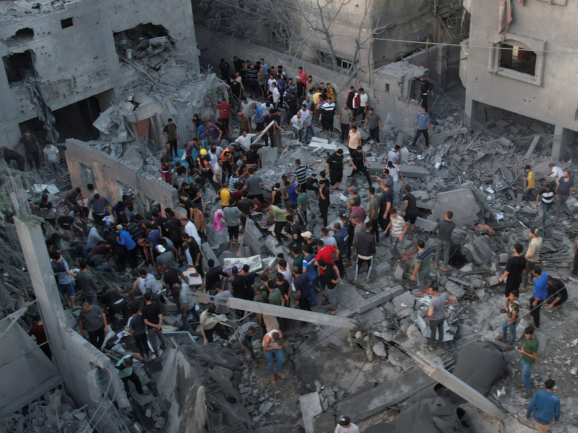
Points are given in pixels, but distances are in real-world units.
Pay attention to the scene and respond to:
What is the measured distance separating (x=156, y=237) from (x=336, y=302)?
4.11 m

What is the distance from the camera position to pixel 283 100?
68.1 ft

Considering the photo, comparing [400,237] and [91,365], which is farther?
[400,237]

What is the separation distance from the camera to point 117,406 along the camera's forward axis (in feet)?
34.9

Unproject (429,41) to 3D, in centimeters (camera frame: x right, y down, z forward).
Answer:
(487, -607, 2197)

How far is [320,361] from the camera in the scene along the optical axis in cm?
1126

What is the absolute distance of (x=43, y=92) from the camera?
19.0 metres

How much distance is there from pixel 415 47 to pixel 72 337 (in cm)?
1565

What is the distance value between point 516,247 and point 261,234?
5.62m

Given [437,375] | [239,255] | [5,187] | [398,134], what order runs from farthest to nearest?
[398,134], [239,255], [5,187], [437,375]

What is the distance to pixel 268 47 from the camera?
2420 cm

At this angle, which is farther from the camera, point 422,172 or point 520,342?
point 422,172

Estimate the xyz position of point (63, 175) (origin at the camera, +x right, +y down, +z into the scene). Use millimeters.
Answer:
(-6619, -1196, 18981)

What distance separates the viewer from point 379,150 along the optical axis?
18280 mm

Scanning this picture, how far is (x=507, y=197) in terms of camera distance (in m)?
16.6

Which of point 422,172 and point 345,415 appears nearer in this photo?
point 345,415

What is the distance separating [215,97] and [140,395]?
40.6 ft

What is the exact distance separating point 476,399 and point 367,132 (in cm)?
1127

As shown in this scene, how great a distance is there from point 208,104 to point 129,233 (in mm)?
8666

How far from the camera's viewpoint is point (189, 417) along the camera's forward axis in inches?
402

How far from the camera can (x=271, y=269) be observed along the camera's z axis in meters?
12.7

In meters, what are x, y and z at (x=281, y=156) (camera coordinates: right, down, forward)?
(-0.22, -1.74, 18.45)

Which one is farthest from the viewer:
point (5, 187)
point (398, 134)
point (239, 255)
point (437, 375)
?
point (398, 134)
